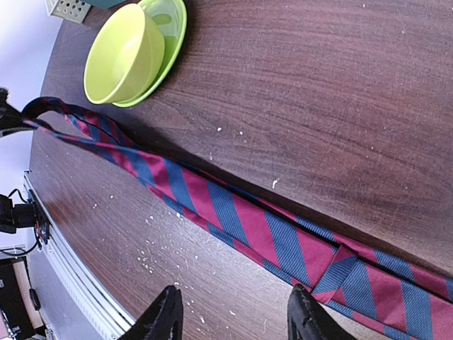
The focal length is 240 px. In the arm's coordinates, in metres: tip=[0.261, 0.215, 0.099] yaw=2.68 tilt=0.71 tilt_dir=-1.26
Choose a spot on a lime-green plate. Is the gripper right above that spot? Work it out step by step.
Lime-green plate: at (168, 13)
Going straight down, the gripper lands at: (289, 252)
Gap right in the picture ≈ -0.117 m
Gap up in the picture ≈ 0.238 m
Picture right, in the arm's axes = (cos(yaw), sin(yaw)) = (cos(2.68), sin(2.68)) = (-0.895, 0.445)
Picture up, in the arm's axes = (-sin(yaw), cos(yaw)) = (-0.445, -0.895)
Move = gap right × picture right + gap up × picture up = -0.117 × (-0.895, 0.445) + 0.238 × (-0.445, -0.895) = (-0.001, -0.265) m
New position = tip + move = (0.261, 0.215) + (-0.001, -0.265) = (0.260, -0.050) m
Distance to move = √((-0.001)² + (-0.265)²) = 0.265 m
Lined up (within 0.02 m)? 0.265 ≥ 0.02, so no
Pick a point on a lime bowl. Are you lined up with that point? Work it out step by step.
Lime bowl: at (124, 59)
Going straight down, the gripper lands at: (289, 252)
Gap right in the picture ≈ -0.186 m
Gap up in the picture ≈ 0.200 m
Picture right, in the arm's axes = (cos(yaw), sin(yaw)) = (cos(2.68), sin(2.68)) = (-0.895, 0.445)
Picture up, in the arm's axes = (-sin(yaw), cos(yaw)) = (-0.445, -0.895)
Move = gap right × picture right + gap up × picture up = -0.186 × (-0.895, 0.445) + 0.200 × (-0.445, -0.895) = (0.077, -0.262) m
New position = tip + move = (0.261, 0.215) + (0.077, -0.262) = (0.338, -0.047) m
Distance to move = √(0.077² + (-0.262)²) = 0.273 m
Lined up (within 0.02 m)? 0.273 ≥ 0.02, so no
